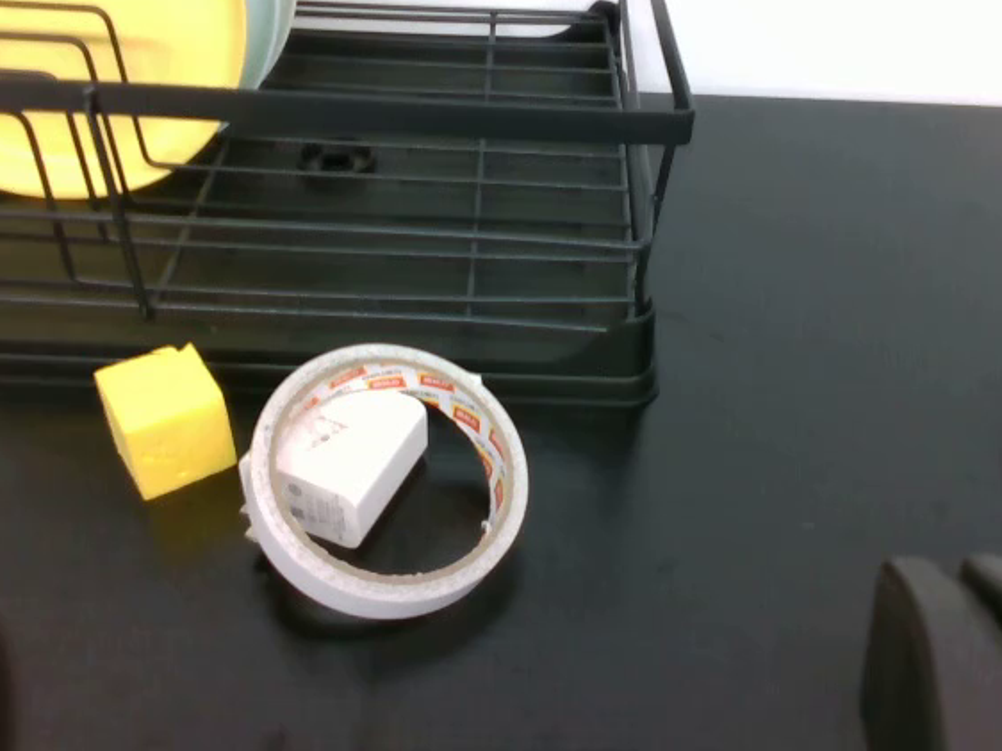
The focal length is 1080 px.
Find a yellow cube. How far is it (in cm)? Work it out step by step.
Pixel: (164, 411)
Edges: (147, 355), (189, 482)
Span in pixels = √((189 - 147)² + (482 - 355)²) = 134 px
Actual span ≈ 5.1 cm
Depth = focal length · actual span / span in pixels = 1080 · 5.1 / 134 = 41.1 cm
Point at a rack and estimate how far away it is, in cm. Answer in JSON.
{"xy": [435, 181], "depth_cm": 55.3}
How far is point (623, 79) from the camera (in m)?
0.650
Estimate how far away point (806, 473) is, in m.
0.438
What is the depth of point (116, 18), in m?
0.491
